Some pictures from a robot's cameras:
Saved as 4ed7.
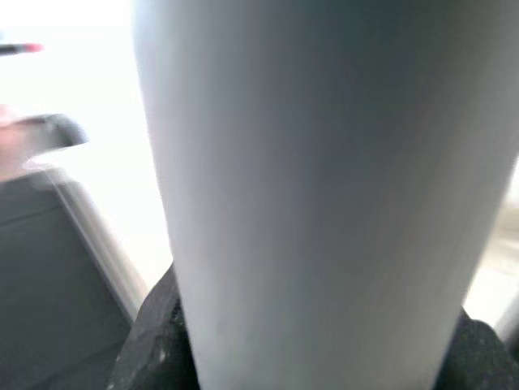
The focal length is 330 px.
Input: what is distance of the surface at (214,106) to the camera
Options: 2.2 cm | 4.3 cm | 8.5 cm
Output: 4.3 cm
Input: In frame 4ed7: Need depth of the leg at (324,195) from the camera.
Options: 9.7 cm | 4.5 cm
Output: 4.5 cm
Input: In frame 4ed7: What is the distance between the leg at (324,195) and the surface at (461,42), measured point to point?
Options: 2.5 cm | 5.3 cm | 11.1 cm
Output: 2.5 cm
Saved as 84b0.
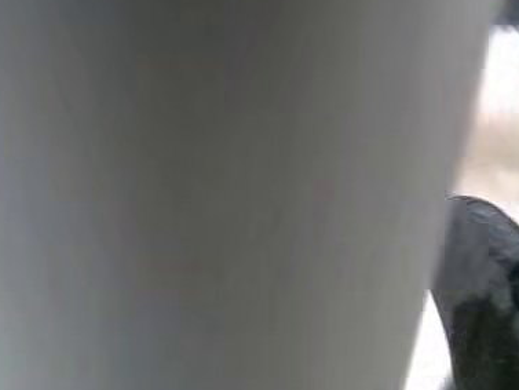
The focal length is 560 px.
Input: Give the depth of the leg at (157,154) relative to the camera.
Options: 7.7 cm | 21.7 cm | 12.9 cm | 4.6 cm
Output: 4.6 cm
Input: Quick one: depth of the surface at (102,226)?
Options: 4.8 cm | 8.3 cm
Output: 4.8 cm
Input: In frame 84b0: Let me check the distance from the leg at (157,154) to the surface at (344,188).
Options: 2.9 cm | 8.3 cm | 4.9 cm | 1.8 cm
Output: 1.8 cm
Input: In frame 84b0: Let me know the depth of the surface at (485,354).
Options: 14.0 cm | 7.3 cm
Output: 7.3 cm
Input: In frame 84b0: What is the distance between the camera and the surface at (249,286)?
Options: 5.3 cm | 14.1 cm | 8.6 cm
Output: 5.3 cm
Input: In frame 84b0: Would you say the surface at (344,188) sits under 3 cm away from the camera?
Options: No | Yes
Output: No
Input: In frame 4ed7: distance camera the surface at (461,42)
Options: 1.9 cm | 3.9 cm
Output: 3.9 cm
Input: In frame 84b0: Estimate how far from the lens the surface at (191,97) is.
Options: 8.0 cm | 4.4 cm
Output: 4.4 cm
